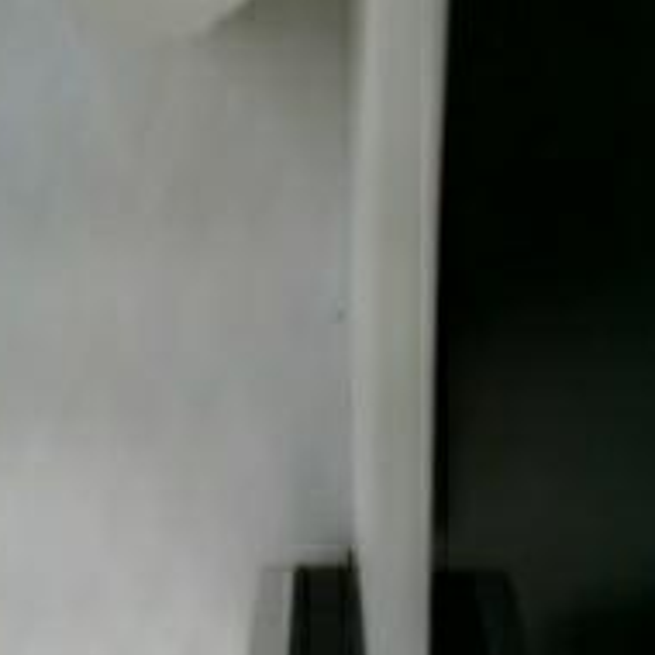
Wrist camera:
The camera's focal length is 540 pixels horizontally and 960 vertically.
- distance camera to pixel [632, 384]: 98 millimetres.
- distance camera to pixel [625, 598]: 107 millimetres.
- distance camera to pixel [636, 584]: 106 millimetres.
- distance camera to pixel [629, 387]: 98 millimetres.
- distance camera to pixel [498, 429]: 99 millimetres.
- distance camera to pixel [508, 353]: 97 millimetres.
